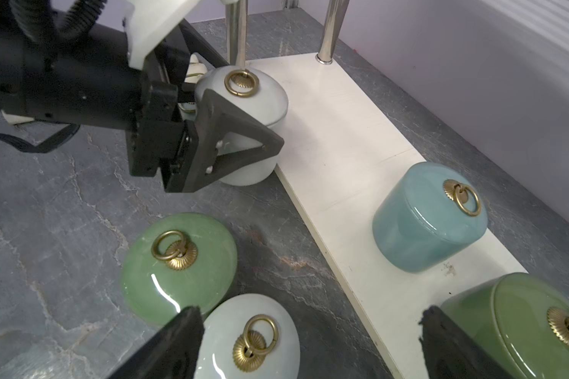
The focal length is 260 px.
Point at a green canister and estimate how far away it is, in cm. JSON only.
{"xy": [518, 318], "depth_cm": 16.8}
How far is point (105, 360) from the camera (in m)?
0.22
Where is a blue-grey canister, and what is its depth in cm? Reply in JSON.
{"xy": [429, 219], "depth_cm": 20.1}
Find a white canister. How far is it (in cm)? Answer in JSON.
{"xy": [264, 104], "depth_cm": 19.6}
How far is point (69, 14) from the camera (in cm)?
12.6
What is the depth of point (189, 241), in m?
0.19
